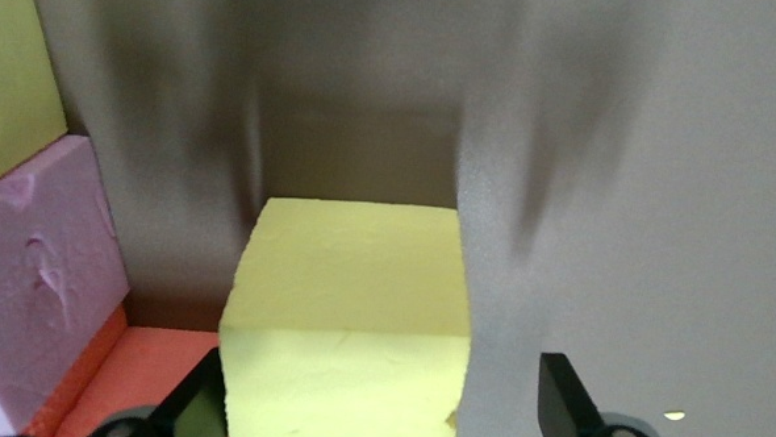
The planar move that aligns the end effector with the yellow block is 0.7 centimetres to the left and 3.4 centimetres up.
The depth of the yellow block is 11.8 centimetres.
